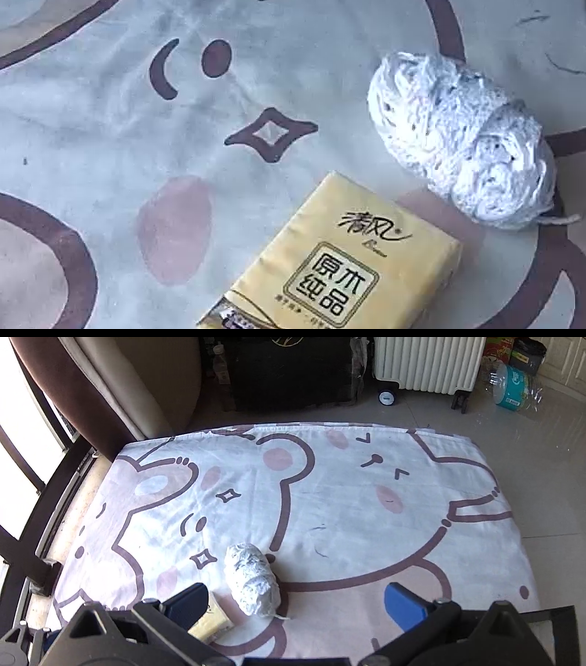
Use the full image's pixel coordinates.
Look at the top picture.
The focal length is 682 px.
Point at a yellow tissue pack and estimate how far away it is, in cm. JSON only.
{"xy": [332, 304], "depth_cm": 21.1}
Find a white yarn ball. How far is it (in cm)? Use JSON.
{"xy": [463, 138], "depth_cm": 23.2}
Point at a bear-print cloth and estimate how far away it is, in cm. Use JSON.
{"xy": [56, 102], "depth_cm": 30.8}
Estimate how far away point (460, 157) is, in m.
0.233
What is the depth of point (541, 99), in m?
0.284
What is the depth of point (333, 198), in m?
0.233
